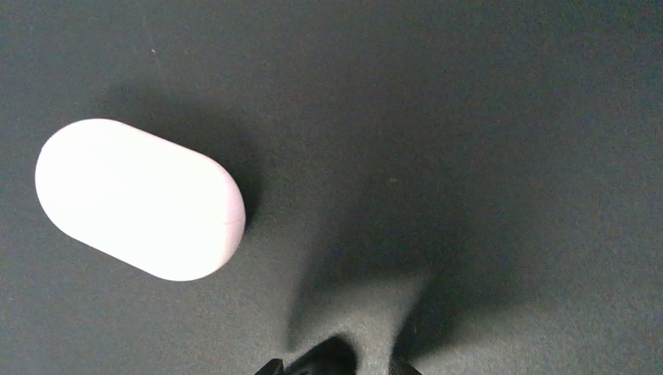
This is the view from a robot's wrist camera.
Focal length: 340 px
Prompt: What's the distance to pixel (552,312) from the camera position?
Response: 96 mm

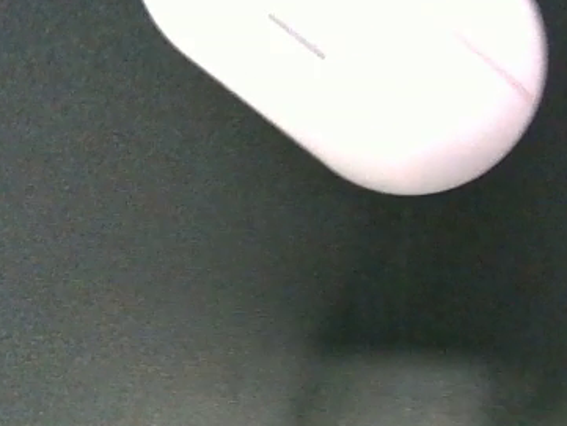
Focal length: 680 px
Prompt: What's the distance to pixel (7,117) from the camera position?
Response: 129 mm

